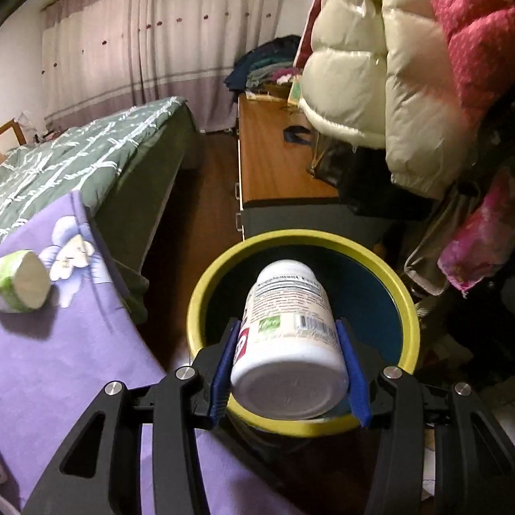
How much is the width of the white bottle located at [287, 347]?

4.1 cm

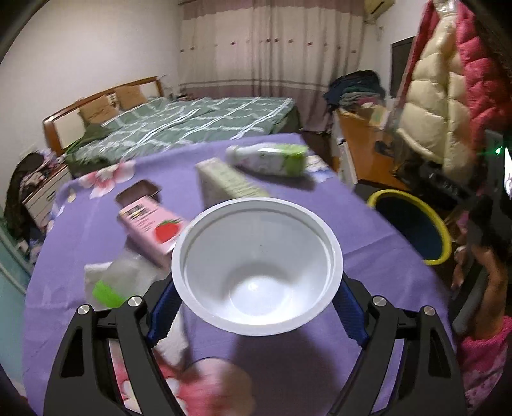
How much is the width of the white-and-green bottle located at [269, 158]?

5.8 cm

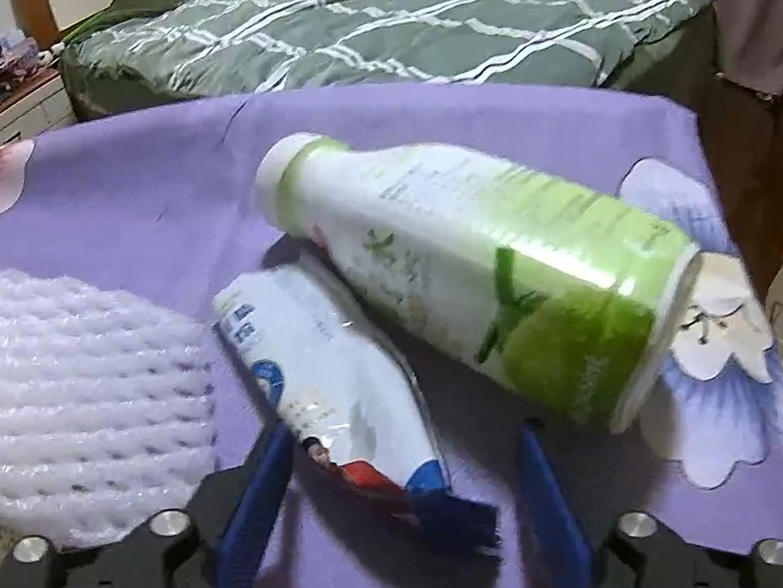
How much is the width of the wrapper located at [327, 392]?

3.2 cm

